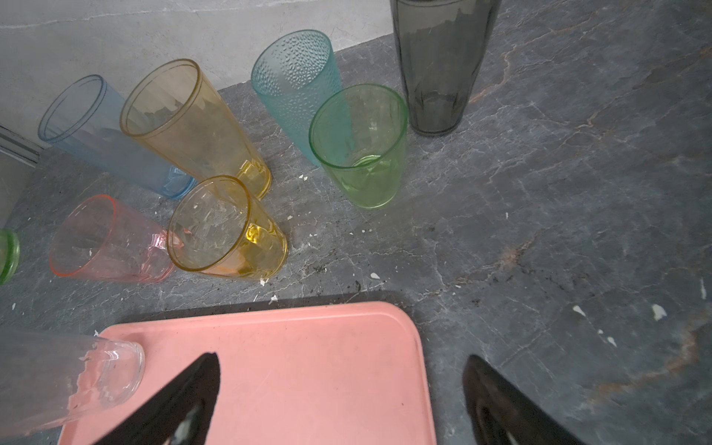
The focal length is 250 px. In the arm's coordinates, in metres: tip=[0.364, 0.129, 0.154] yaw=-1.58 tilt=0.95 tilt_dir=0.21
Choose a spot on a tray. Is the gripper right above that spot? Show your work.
Tray: pixel (322, 371)
Going straight down, the gripper lands at: (383, 357)
Gap right in the image ≈ -0.055 m
Gap up in the image ≈ -0.012 m
Image right, in the arm's axes = (cos(yaw), sin(yaw)) = (cos(-1.58), sin(-1.58)) = (-0.009, -1.000)
Image up, in the arm's axes = (-sin(yaw), cos(yaw)) = (1.000, -0.009)
Move = gap right × image right + gap up × image up = -0.055 × (-0.009, -1.000) + (-0.012) × (1.000, -0.009) = (-0.012, 0.055) m
Goal = tip + move = (0.364, 0.129) + (-0.012, 0.055) = (0.352, 0.184) m
Length of the move = √((-0.012)² + 0.055²) = 0.056 m
Lined up (within 0.02 m)? 0.056 ≥ 0.02, so no
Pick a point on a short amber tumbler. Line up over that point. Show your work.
Short amber tumbler: pixel (236, 254)
Going straight down, the gripper lands at: (383, 357)
Gap right in the image ≈ -0.103 m
Gap up in the image ≈ 0.070 m
Image right, in the arm's axes = (cos(yaw), sin(yaw)) = (cos(-1.58), sin(-1.58)) = (-0.009, -1.000)
Image up, in the arm's axes = (-sin(yaw), cos(yaw)) = (1.000, -0.009)
Move = gap right × image right + gap up × image up = -0.103 × (-0.009, -1.000) + 0.070 × (1.000, -0.009) = (0.071, 0.102) m
Goal = tip + move = (0.364, 0.129) + (0.071, 0.102) = (0.435, 0.231) m
Length of the move = √(0.071² + 0.102²) = 0.124 m
Already lined up (within 0.02 m)? 0.124 ≥ 0.02, so no
